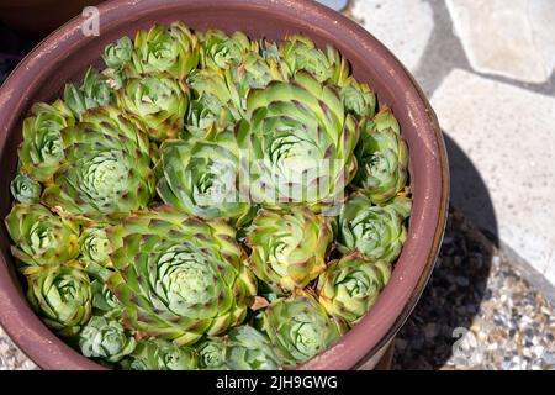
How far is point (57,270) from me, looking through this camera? 85.4 centimetres
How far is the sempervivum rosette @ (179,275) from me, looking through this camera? 80.6 centimetres
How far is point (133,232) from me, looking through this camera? 81.9 centimetres
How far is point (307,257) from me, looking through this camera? 82.1 centimetres
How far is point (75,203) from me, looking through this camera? 86.7 centimetres
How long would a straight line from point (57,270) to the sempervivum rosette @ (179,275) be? 10.2 centimetres
